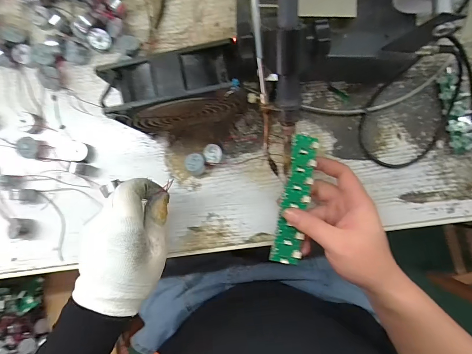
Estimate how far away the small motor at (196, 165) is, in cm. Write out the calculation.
Edges: (195, 153), (195, 176)
Physical span ~ 2.8 cm
Span in the image = 176 - 153 = 23 px
Focal length ~ 290 px
Distance from the camera = focal length * physical span / span in the image = 290 * 2.8 / 23 = 35.3 cm
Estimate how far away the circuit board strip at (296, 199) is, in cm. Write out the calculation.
Edges: (309, 135), (283, 264)
Physical span ~ 14.1 cm
Span in the image = sqrt((309 - 283)**2 + (264 - 135)**2) = 132 px
Distance from the camera = focal length * physical span / span in the image = 290 * 14.1 / 132 = 31.0 cm
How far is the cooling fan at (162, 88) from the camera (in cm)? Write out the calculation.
Edges: (100, 103), (239, 73)
Physical span ~ 14.6 cm
Span in the image = sqrt((239 - 100)**2 + (103 - 73)**2) = 142 px
Distance from the camera = focal length * physical span / span in the image = 290 * 14.6 / 142 = 29.8 cm
